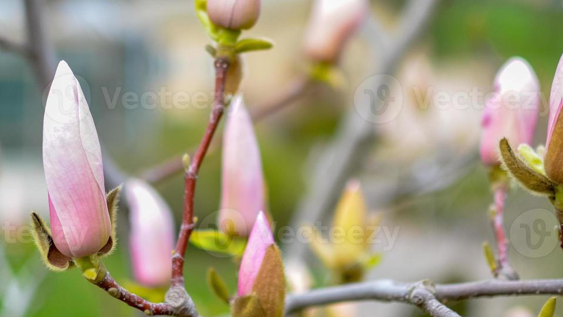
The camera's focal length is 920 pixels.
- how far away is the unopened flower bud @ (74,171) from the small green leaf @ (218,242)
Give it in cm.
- Roughly 10.1cm.
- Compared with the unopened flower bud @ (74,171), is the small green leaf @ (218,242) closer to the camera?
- No.
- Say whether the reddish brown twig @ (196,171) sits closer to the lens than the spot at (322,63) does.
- Yes.
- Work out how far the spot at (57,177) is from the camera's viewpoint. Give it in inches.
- Roughly 12.0in.
